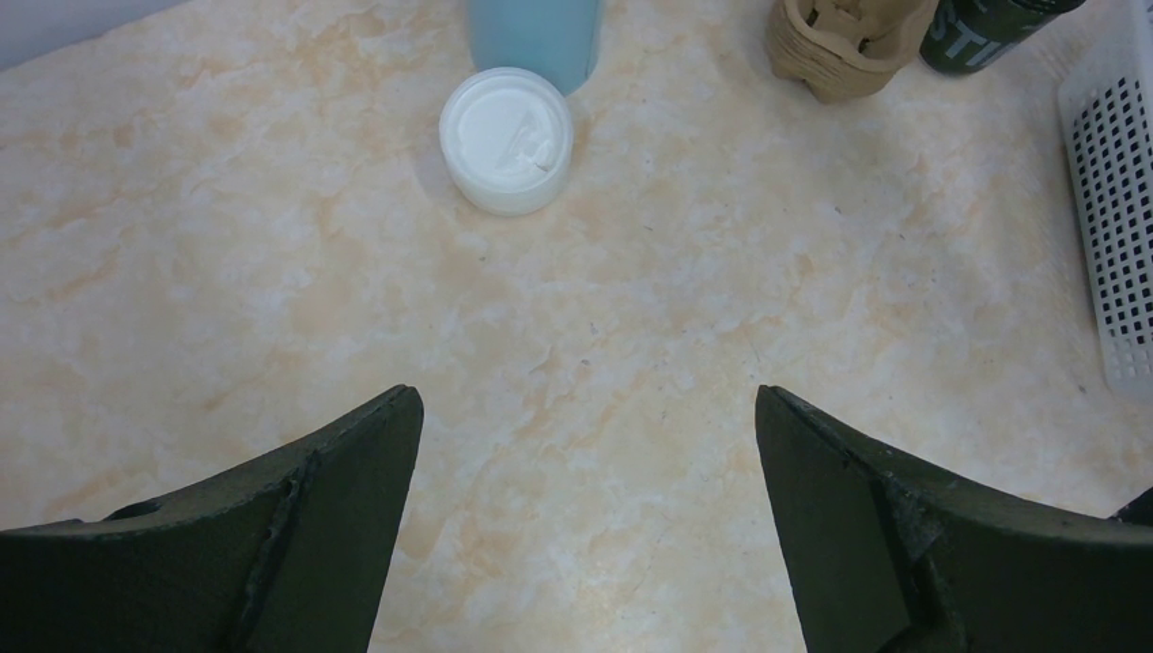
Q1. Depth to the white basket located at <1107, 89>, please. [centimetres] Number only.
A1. 44.5

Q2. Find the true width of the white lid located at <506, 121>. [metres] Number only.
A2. 0.091

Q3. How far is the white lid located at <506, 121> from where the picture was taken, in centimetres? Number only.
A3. 41.7

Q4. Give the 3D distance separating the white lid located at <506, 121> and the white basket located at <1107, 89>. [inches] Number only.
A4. 18.0

